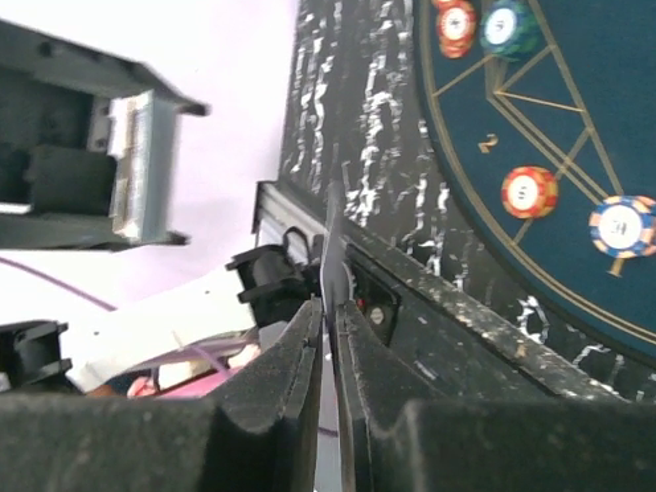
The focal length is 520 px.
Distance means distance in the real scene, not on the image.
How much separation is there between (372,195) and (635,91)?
1.045 ft

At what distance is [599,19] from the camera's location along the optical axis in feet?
1.149

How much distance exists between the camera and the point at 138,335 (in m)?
0.540

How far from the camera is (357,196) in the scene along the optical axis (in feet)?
2.089

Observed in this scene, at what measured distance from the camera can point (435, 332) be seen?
52.8 cm

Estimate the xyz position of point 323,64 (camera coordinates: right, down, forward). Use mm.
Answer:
(-6, -243, 691)

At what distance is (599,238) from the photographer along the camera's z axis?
34.2 cm

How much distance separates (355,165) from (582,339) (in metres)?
0.345

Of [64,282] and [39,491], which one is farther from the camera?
[64,282]

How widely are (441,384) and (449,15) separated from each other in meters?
0.351

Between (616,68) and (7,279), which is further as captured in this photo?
(7,279)

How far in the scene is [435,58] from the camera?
495 mm

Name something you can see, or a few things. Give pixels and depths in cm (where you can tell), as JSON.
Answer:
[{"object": "mat", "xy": [651, 78], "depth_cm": 32.3}, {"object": "thin card", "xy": [332, 250]}]

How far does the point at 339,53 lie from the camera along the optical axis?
656 millimetres

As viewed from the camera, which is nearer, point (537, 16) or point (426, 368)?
point (537, 16)

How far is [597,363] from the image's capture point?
1.218 feet

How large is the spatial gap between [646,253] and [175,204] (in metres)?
0.682

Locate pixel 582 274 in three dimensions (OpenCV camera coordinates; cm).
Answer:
(18.5, 2.1, 37.2)
